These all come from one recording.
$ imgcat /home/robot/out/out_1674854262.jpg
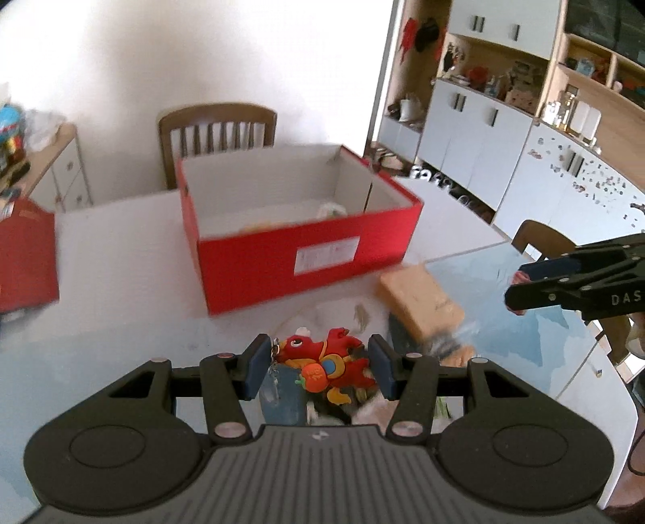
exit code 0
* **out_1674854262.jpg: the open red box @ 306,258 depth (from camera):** 32.6cm
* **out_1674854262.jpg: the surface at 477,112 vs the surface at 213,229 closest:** the surface at 213,229
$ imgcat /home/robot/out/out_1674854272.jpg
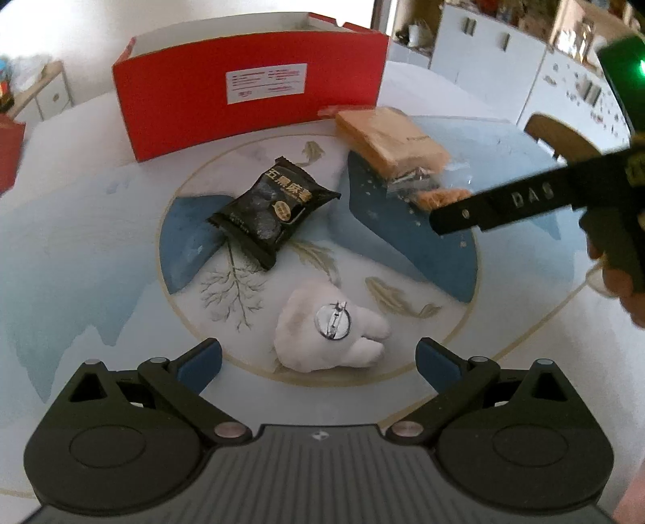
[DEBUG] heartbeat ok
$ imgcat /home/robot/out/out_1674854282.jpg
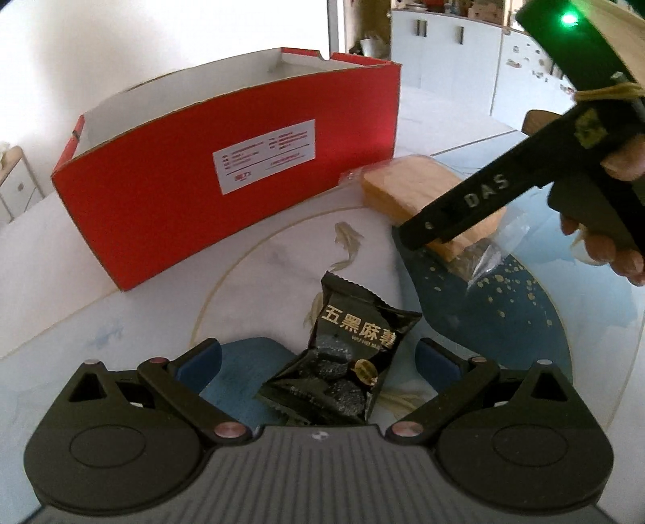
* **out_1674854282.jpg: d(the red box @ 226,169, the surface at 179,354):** 12.1cm
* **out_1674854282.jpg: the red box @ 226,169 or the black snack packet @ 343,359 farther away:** the red box
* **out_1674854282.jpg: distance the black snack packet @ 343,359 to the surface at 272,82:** 16.5cm
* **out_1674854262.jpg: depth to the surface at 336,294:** 37.4cm
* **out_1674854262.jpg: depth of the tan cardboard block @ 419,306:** 34.1cm
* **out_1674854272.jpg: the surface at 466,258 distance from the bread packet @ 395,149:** 11.2cm
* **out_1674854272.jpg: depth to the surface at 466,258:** 20.6cm
